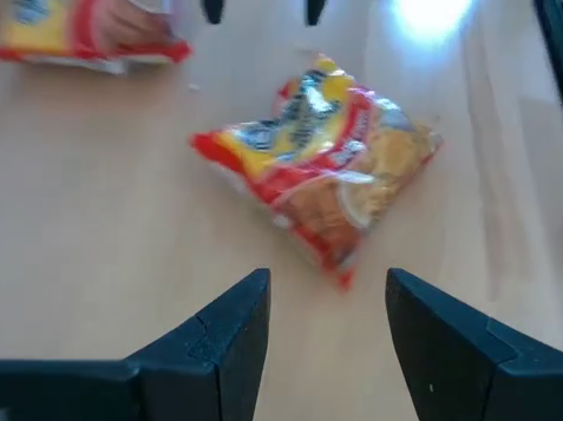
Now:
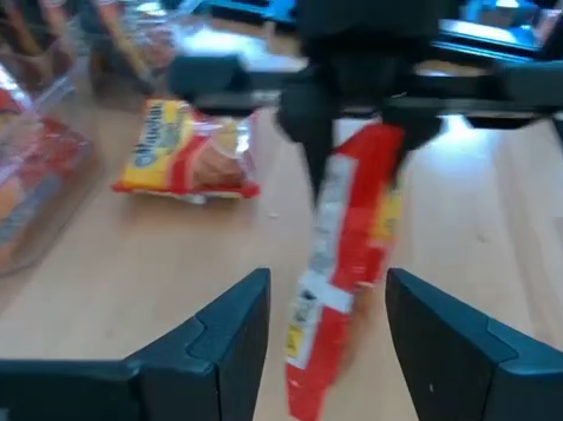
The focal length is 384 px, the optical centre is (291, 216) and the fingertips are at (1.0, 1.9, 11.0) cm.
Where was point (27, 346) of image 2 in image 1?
out of view
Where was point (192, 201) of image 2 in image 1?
[105, 69]
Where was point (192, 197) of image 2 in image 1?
[105, 64]
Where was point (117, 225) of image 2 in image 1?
out of view
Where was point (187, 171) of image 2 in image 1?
[92, 29]
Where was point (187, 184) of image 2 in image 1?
[94, 46]
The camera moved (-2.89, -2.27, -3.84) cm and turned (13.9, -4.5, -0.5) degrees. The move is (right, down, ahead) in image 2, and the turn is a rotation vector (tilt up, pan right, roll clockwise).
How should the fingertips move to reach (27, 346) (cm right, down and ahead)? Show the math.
Match in image 1: out of view, so can't triangulate
Depth by eye ≈ 24.7 cm
Right of the camera ≈ -17.2 cm
Down from the camera ≈ 8.5 cm
Offset = (right, down, depth) − fingertips = (-17.2, 8.5, 24.7) − (1.0, 1.9, 11.0) = (-18.2, 6.6, 13.7) cm
Between the fingers? no
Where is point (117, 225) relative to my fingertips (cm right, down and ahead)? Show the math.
Match in image 1: out of view, so can't triangulate
Depth by eye ≈ 31.8 cm
Right of the camera = (x − centre x) × depth / focal length = (117 − 291) × 31.8 / 384 = -14.4 cm
Down from the camera = (y − centre y) × depth / focal length = (225 − 216) × 31.8 / 384 = 0.7 cm
Offset = (right, down, depth) − fingertips = (-14.4, 0.7, 31.8) − (1.0, 1.9, 11.0) = (-15.4, -1.2, 20.8) cm
Between the fingers? no
